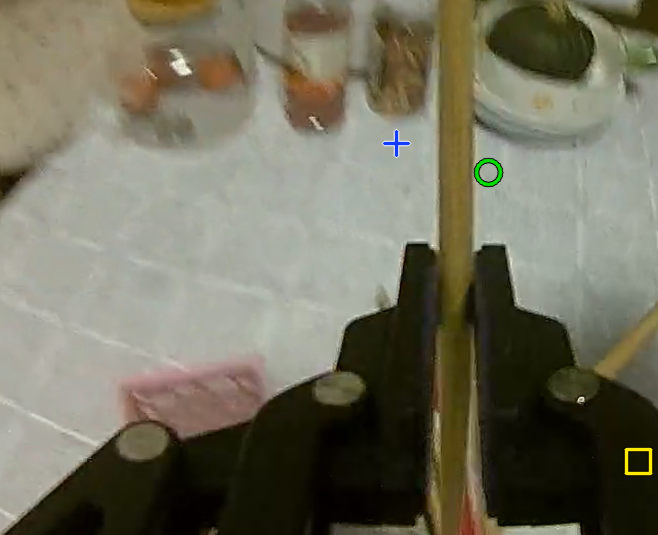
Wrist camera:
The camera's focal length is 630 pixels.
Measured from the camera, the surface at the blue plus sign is 22 inches away.
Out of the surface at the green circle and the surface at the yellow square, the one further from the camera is the surface at the green circle.
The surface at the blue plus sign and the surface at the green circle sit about 3 inches from each other.
